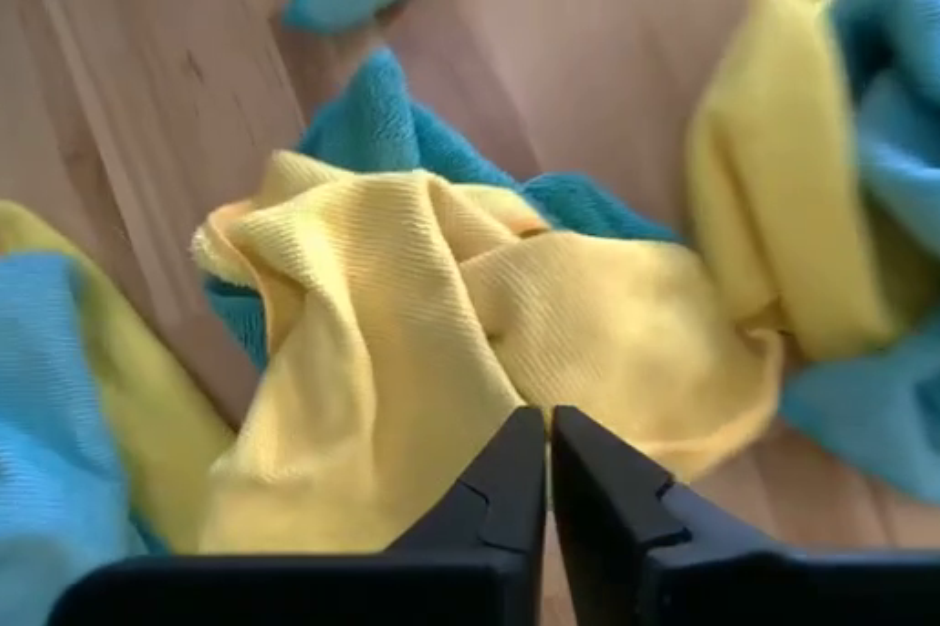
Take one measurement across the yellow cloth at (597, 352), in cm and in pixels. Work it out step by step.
Physical size ≈ 18.5 cm
Edge pixels: (269, 352), (780, 352)
Size in pixels = 780 - 269 = 511 px
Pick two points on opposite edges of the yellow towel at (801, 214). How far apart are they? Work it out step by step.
Physical size ≈ 12.1 cm
Edge pixels: (730, 46), (859, 353)
Size in pixels = sqrt((859 - 730)^2 + (353 - 46)^2) = 333 px
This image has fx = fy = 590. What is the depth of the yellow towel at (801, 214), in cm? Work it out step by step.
Distance = focal length * physical size / size in pixels = 590 * 12.1 / 333 = 21.4 cm
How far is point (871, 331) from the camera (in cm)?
20.8
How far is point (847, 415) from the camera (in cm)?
21.6
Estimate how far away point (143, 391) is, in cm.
24.0
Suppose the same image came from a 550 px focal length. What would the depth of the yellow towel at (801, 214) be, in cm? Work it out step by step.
Distance = focal length * physical size / size in pixels = 550 * 12.1 / 333 = 20.0 cm
